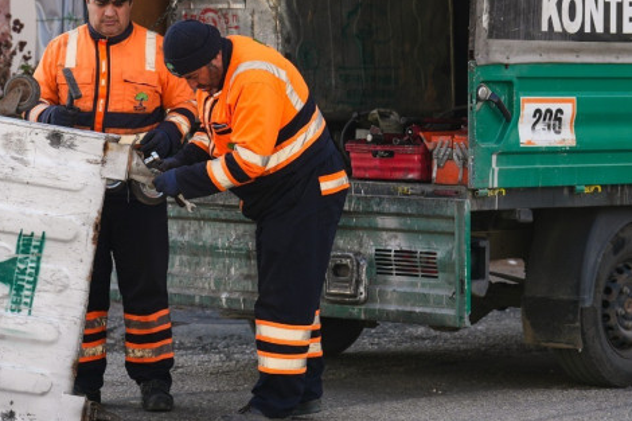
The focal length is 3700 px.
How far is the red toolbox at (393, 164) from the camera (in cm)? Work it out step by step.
Endpoints: (349, 159), (430, 162)
Physical size ≈ 33.6 cm
Size in the image = sqrt((430 - 349)^2 + (162 - 159)^2) = 81 px
Depth = focal length * physical size / size in the image = 3700 * 33.6 / 81 = 1534.8 cm
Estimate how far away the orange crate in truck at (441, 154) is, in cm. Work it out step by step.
Endpoints: (444, 131), (444, 184)
Physical size ≈ 21.5 cm
Size in the image = 184 - 131 = 53 px
Depth = focal length * physical size / size in the image = 3700 * 21.5 / 53 = 1500.9 cm
